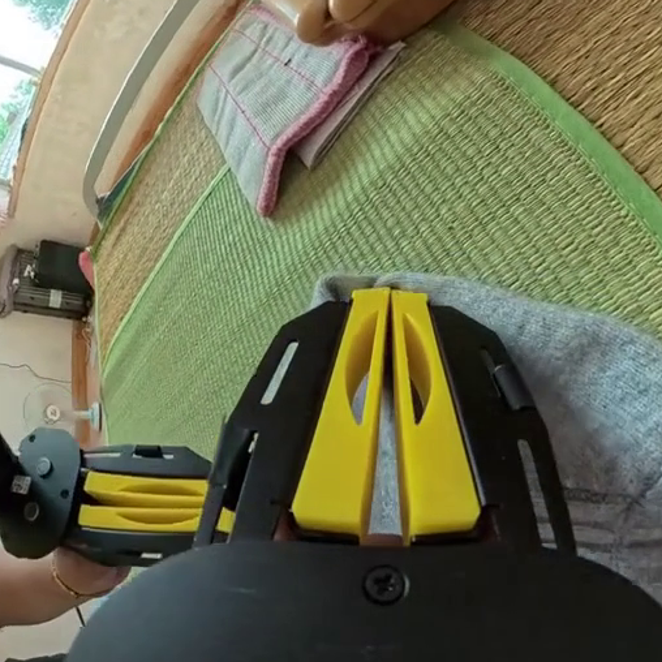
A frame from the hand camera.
Q1. Going by depth from the camera, is point <532, 289> the nearer one relative to point <289, 613>?
A1. No.

Q2. Do you think point <244, 620> or point <335, 265> is closer to the camera?
A2. Point <244, 620>.

Q3. distance from camera to point <266, 205> in centimeters? Roughly is fine.
A3. 36cm.

Q4. Is it more than 42cm from the camera to point <329, 25>?
A4. No.

Q5. Check whether the distance from the camera to point <327, 35> exceeds 17cm.
A5. Yes.

